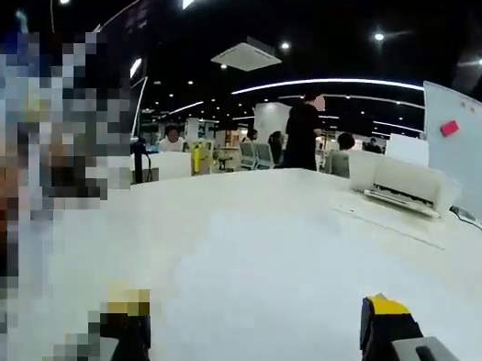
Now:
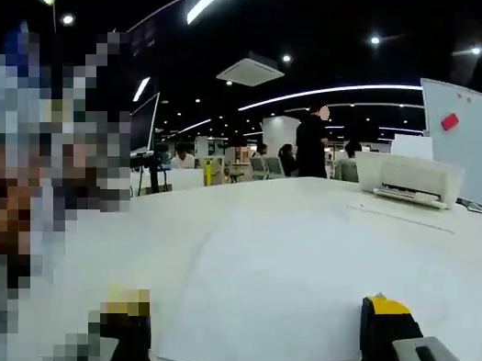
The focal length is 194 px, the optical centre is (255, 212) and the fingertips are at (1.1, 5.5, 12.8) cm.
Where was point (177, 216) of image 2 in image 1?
[166, 209]
